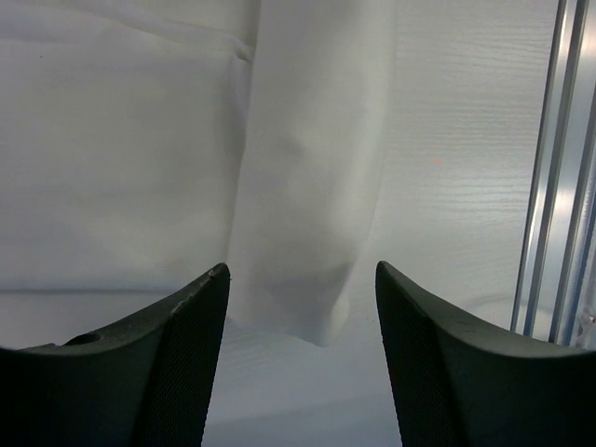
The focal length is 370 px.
range offset the surface at (581, 196) behind the surface at (87, 167): 10.7 cm
the surface at (537, 316) distance from viewpoint: 29.4 cm
Euclidean the surface at (218, 61)–the surface at (447, 26): 13.4 cm
lens-to-surface at (527, 14) distance: 22.4 cm
the surface at (529, 101) distance to camera: 24.1 cm
range the surface at (537, 316) to the surface at (87, 167): 33.3 cm
